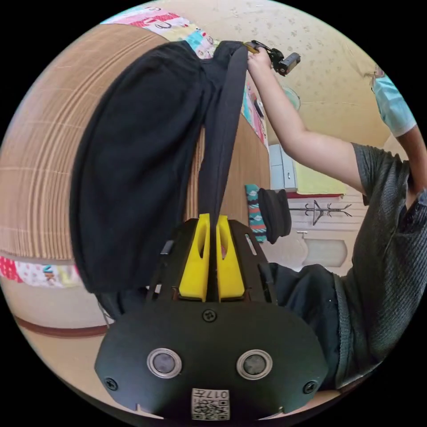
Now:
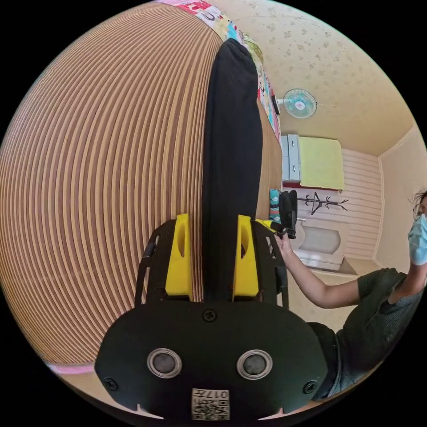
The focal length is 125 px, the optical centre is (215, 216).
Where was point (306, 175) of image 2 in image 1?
[302, 181]
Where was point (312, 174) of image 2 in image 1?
[309, 181]
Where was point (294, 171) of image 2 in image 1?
[289, 178]
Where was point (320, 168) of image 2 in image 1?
[317, 174]
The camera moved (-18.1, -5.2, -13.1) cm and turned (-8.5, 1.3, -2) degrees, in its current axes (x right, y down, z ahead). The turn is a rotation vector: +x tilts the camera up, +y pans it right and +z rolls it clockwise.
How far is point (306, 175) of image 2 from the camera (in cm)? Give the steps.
Match in image 1: (302, 181)
Lens distortion: too large to triangulate
Depth ≈ 212.3 cm
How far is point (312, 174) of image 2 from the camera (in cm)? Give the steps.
Match in image 1: (309, 181)
Lens distortion: too large to triangulate
Depth ≈ 205.2 cm
